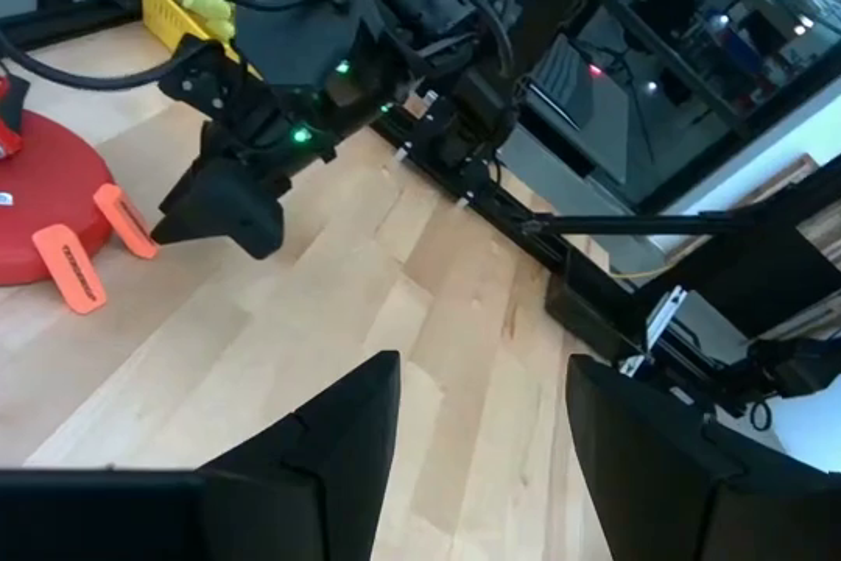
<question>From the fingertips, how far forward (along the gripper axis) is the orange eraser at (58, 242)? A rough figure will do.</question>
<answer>roughly 0.21 m</answer>
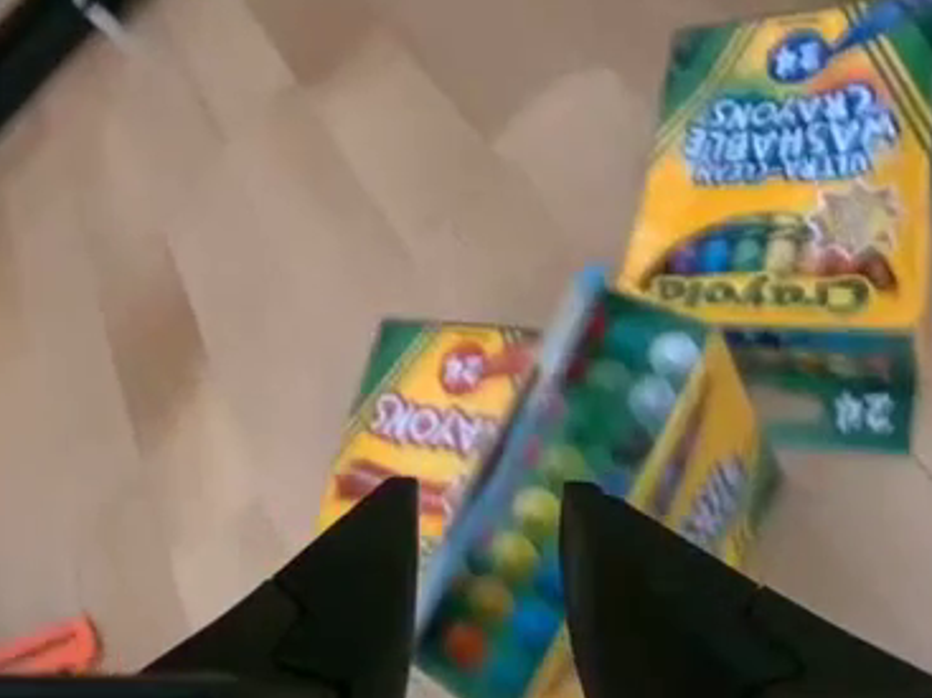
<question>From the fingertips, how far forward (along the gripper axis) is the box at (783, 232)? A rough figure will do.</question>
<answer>roughly 0.11 m</answer>
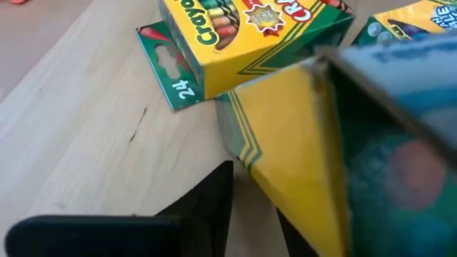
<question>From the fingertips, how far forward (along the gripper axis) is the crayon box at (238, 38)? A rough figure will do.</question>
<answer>roughly 0.03 m</answer>
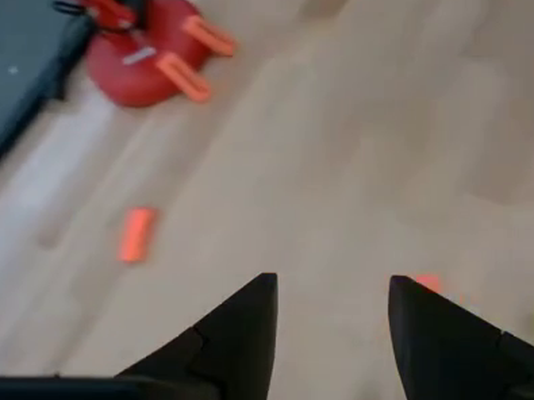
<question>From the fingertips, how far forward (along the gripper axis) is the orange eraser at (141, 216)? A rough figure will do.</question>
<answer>roughly 0.30 m</answer>
